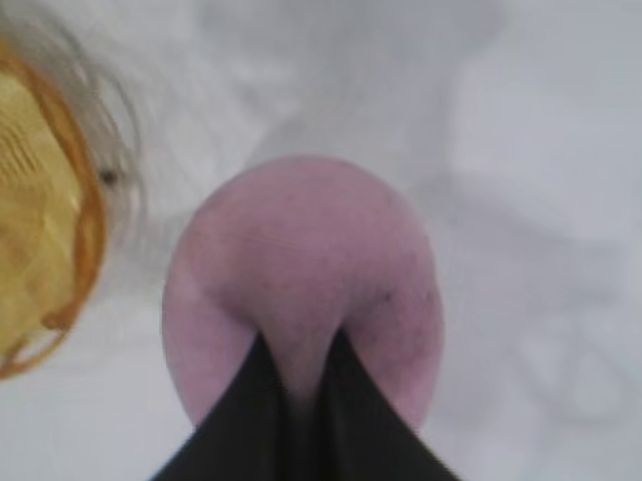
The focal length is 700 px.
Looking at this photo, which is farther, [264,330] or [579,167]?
[579,167]

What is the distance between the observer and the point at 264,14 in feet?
0.671

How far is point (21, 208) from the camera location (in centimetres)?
20.9

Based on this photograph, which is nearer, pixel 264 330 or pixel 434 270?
pixel 264 330

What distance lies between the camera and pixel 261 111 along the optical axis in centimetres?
21.2

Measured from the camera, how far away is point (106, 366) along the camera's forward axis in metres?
0.242

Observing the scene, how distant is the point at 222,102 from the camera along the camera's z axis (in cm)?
21.1

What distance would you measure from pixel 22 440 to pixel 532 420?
176 mm

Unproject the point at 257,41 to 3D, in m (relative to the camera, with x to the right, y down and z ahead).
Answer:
(-0.019, -0.059, 0.206)

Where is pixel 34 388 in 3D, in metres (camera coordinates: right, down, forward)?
(-0.099, 0.051, 0.246)

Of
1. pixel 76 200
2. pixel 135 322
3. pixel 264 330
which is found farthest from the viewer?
pixel 135 322

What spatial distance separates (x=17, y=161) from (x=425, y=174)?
0.397ft

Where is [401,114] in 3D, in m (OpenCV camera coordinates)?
(0.024, -0.038, 0.210)

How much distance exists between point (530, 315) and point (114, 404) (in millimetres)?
143

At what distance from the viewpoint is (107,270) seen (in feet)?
0.751

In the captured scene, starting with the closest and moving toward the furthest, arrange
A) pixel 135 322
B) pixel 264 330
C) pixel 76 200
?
1. pixel 264 330
2. pixel 76 200
3. pixel 135 322

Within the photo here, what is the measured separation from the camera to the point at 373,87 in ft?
0.684

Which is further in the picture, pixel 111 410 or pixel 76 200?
pixel 111 410

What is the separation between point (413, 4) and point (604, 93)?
6.1 cm

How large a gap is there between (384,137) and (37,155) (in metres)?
0.101

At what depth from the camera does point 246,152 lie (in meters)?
0.215

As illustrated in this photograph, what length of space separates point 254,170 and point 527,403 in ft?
0.391

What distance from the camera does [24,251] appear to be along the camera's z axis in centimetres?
21.1
